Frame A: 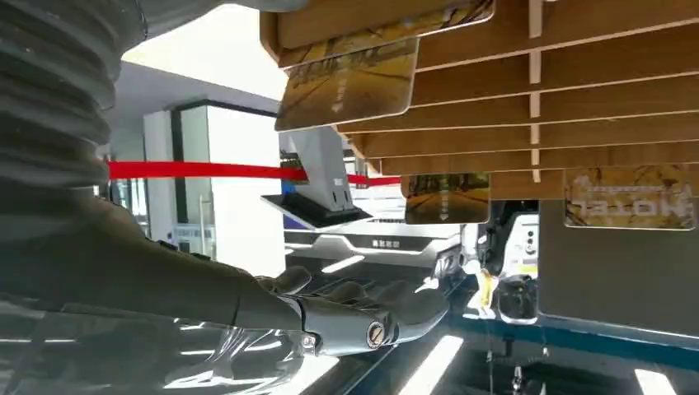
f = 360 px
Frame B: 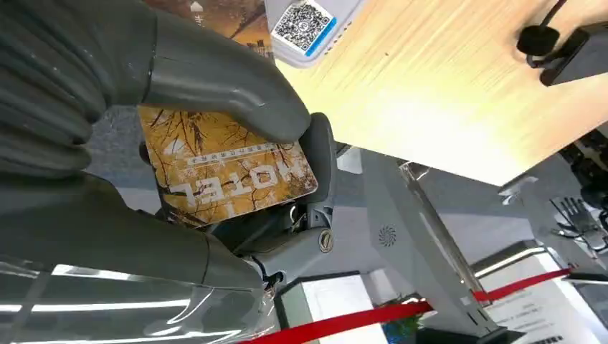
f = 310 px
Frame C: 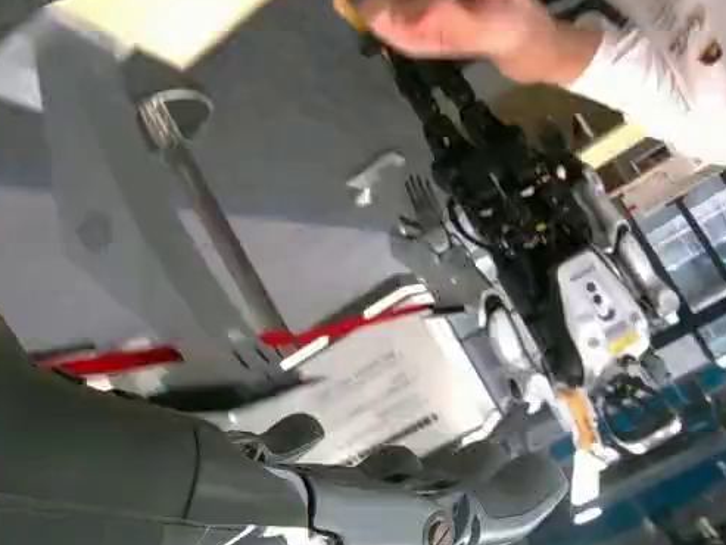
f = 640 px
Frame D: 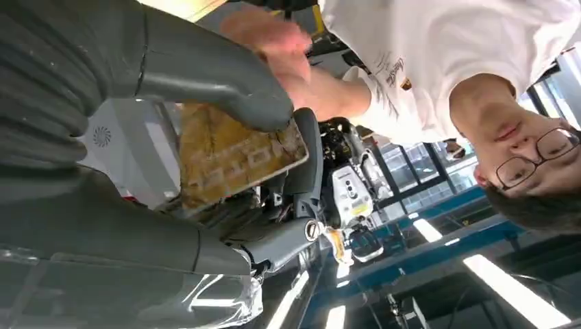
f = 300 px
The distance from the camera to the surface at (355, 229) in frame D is 2066 mm.
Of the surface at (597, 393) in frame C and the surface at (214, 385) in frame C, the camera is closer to the surface at (214, 385) in frame C.
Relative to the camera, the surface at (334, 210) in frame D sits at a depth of 1976 mm.
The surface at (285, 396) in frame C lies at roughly 1363 mm from the camera.
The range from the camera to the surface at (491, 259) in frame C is 2089 mm.
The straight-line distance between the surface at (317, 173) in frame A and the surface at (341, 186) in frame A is 127 mm.
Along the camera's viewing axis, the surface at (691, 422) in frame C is 4161 mm out.
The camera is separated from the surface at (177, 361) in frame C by 1370 mm.
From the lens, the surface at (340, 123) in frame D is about 2162 mm away.
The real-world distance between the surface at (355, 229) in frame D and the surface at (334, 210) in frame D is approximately 237 mm.
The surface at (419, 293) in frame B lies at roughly 1218 mm from the camera.
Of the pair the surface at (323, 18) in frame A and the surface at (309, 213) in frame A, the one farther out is the surface at (309, 213) in frame A.
